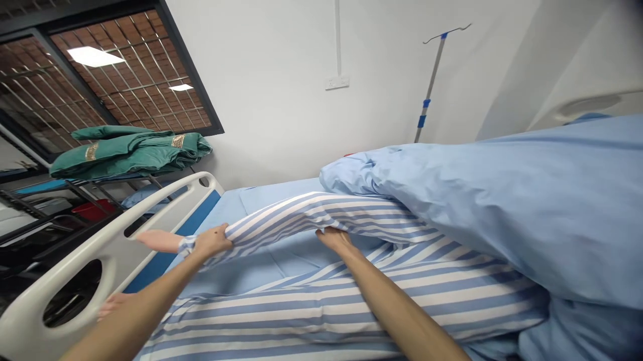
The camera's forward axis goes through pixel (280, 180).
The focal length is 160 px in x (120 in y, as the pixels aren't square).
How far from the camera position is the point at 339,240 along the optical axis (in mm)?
391

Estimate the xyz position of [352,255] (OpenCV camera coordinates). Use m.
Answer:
(0.160, 0.223, 0.348)

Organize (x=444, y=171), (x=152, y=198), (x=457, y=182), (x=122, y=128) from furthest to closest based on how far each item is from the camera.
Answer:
(x=122, y=128)
(x=152, y=198)
(x=444, y=171)
(x=457, y=182)

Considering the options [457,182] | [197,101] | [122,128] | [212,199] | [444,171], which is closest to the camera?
[457,182]

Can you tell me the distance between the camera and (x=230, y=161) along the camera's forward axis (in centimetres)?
168.3

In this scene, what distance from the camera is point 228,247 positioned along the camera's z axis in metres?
0.404

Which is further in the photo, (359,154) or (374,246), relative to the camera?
(359,154)

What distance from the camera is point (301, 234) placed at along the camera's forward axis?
598mm

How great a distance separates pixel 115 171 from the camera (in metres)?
1.074

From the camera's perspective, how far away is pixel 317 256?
1.648 feet

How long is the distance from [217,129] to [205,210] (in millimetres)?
936

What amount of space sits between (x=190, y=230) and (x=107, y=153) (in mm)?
917

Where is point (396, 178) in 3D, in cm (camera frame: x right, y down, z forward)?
(30.2, -0.6, 40.8)

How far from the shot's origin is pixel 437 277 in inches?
12.01

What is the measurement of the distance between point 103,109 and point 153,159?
37.31 inches

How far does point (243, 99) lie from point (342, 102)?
0.784 m

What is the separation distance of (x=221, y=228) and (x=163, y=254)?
1.007 feet

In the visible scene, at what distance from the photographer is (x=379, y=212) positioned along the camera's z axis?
0.418 meters

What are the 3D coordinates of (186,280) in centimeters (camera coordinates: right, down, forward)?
(-17.2, 23.9, 28.0)

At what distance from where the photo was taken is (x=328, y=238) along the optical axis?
1.325ft

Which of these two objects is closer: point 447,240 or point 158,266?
point 447,240

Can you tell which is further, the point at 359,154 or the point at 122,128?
the point at 122,128

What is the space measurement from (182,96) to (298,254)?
2781 mm
